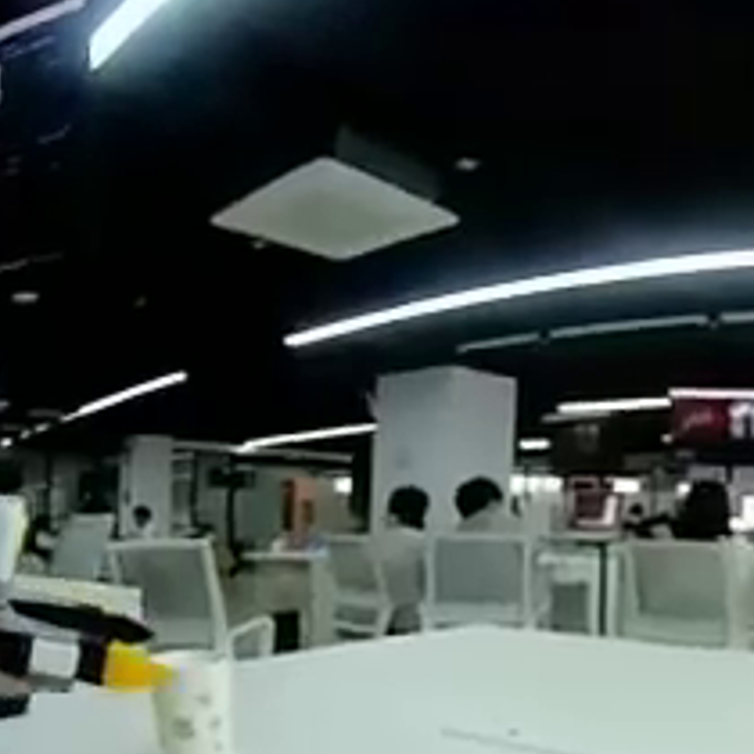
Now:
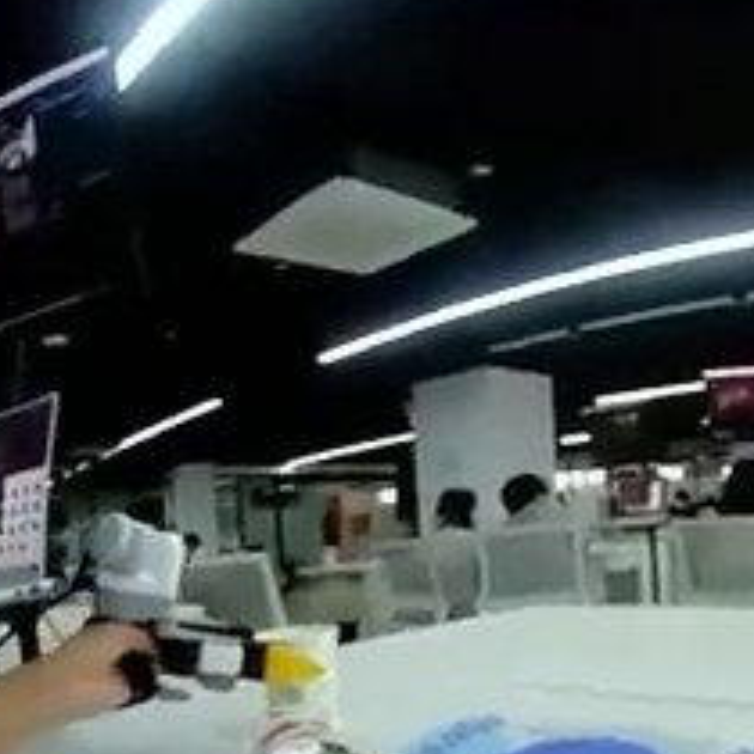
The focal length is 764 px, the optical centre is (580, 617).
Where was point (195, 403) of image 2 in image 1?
[159, 374]
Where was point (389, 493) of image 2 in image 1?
[344, 483]
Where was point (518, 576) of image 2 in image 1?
[464, 583]
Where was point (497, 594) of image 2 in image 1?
[442, 599]
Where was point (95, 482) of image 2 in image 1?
[53, 444]
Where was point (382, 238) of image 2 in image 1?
[361, 225]
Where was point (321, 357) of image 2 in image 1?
[289, 339]
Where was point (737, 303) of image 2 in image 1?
[711, 323]
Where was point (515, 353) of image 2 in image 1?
[484, 353]
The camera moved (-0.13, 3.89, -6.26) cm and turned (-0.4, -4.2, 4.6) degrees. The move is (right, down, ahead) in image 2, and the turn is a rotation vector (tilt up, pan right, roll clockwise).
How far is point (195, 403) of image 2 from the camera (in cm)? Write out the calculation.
Match in image 1: (159, 374)
Lens distortion: too large to triangulate
Estimated depth ≈ 490.9 cm
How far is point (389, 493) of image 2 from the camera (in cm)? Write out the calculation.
Match in image 1: (344, 483)
Lens distortion: too large to triangulate
Estimated depth ≈ 533.9 cm
